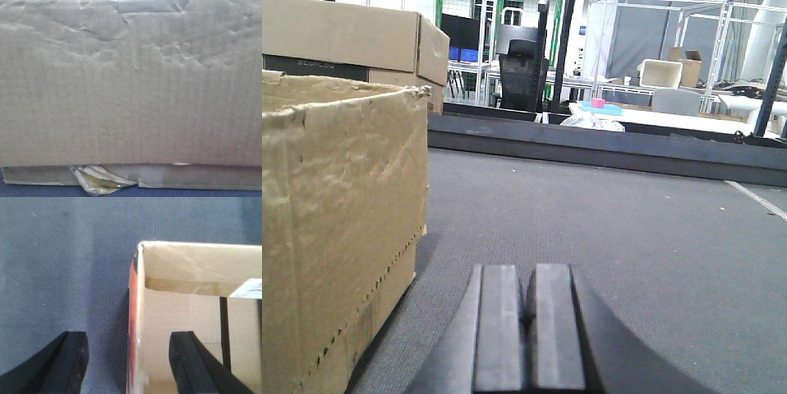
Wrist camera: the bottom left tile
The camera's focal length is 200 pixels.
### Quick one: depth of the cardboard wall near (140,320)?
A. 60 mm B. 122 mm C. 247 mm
B.

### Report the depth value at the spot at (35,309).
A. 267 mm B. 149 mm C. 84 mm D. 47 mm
A.

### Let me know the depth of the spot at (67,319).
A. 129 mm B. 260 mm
B.

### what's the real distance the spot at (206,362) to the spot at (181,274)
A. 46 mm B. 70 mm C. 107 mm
C.

